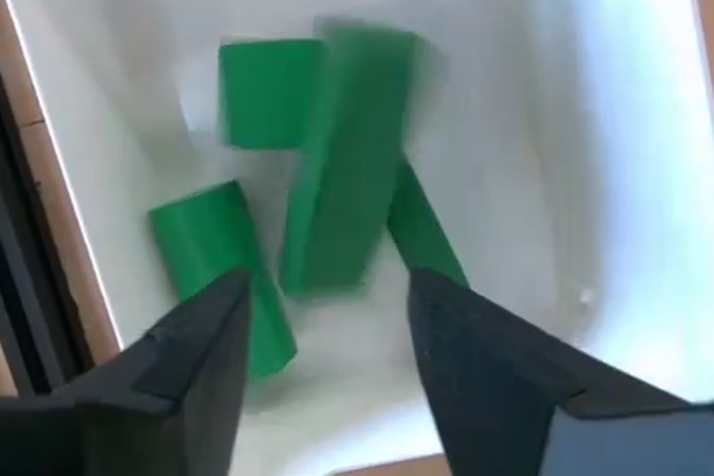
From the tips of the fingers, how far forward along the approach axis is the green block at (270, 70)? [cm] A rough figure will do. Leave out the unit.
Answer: 6
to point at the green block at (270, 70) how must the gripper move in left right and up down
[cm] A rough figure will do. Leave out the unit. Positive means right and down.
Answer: -2, -4
